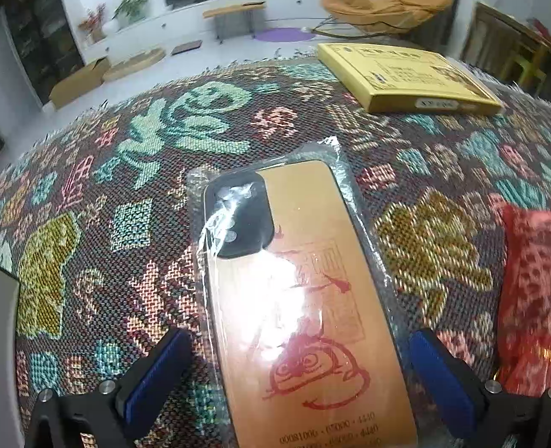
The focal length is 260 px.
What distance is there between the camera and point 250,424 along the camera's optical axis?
0.07m

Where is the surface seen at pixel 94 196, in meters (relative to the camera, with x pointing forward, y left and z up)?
(0.158, 0.134, 0.025)

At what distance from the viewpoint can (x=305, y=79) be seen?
0.21 metres

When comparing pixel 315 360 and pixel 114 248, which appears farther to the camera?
pixel 114 248

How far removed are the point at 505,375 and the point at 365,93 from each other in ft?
0.68

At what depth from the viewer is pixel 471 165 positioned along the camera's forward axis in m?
0.15

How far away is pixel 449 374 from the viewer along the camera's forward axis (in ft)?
0.20

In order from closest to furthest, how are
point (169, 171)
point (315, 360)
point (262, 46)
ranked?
point (315, 360) < point (169, 171) < point (262, 46)

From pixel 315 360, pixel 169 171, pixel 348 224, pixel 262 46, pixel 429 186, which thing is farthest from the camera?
pixel 262 46

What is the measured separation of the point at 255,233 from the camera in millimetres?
116

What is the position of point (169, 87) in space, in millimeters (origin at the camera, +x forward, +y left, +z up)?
(235, 115, 148)

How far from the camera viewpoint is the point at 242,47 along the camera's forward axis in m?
1.64

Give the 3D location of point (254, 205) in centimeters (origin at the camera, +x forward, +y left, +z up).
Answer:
(12.6, 1.0, 0.9)

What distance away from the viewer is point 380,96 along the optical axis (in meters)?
0.17

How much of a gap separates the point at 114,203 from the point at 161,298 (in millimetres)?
81

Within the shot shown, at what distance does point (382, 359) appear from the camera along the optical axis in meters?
0.08

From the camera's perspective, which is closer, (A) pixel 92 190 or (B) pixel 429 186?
(B) pixel 429 186

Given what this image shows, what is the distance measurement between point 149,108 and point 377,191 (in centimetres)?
21.7

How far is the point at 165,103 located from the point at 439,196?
0.24 metres

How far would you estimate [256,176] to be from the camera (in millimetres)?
136

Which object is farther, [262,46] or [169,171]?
[262,46]

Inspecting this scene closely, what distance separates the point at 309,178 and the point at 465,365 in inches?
4.29

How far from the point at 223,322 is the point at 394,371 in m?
0.07
